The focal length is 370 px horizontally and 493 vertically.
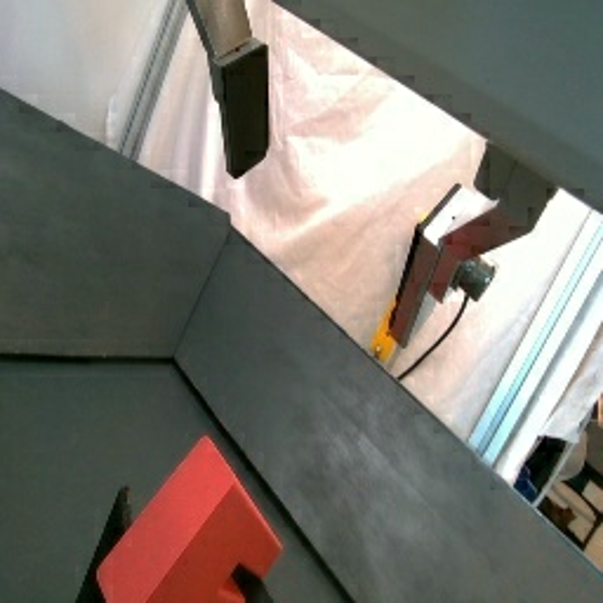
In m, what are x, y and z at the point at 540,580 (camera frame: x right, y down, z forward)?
(0.257, 0.217, 0.382)

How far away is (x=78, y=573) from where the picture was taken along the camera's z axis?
0.833 ft

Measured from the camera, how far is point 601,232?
1.609 feet

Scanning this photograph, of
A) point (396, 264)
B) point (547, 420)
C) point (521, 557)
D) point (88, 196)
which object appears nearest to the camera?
point (521, 557)

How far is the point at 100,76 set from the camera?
899 millimetres

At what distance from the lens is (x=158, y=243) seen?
0.524m

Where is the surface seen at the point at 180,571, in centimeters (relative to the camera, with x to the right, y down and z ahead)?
(-5.1, 9.0, 16.4)

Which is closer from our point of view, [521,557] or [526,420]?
[521,557]

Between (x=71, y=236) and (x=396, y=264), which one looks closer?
(x=71, y=236)

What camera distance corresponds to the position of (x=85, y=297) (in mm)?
424

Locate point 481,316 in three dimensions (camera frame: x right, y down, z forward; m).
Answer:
(0.278, 0.014, 0.545)

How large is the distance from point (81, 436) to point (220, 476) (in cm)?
24.0

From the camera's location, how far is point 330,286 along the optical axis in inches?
25.25

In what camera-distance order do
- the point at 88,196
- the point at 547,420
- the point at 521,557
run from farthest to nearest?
the point at 547,420 > the point at 88,196 > the point at 521,557

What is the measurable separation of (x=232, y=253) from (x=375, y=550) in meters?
0.406

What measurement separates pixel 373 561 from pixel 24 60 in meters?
0.983

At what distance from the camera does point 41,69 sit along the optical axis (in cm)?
81.5

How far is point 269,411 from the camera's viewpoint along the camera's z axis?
48.2 cm

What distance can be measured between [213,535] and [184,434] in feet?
0.897

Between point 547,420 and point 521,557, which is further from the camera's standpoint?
point 547,420

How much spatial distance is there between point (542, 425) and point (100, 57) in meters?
1.057

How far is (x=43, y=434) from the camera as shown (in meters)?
0.320

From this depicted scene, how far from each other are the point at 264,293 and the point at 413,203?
0.262 meters
